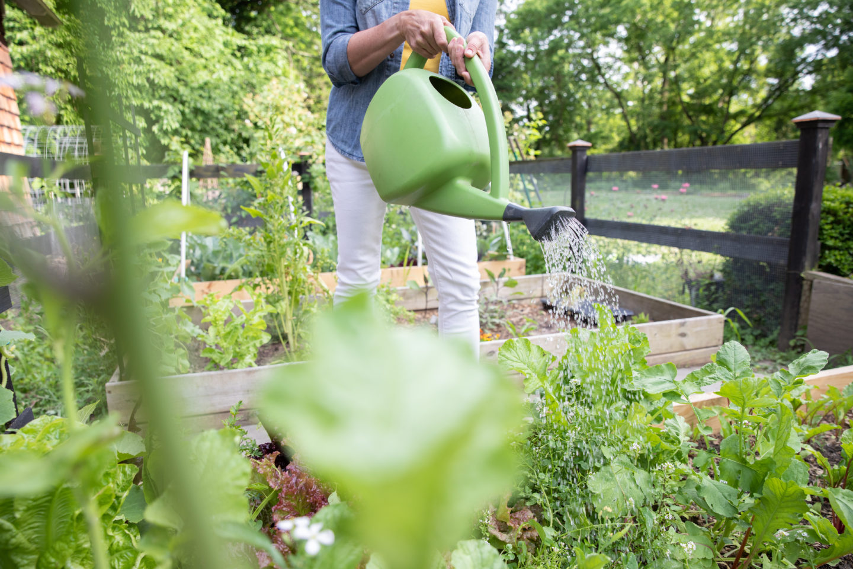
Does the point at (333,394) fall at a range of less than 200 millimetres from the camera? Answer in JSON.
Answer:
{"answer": false}
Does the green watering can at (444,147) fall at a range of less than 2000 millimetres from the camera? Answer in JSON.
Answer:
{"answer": true}
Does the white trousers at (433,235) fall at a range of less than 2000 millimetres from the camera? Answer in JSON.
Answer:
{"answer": true}
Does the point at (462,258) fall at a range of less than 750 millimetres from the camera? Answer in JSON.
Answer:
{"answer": false}
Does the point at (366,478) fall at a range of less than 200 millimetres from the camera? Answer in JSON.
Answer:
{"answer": false}
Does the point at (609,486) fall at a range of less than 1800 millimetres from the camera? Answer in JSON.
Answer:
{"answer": true}
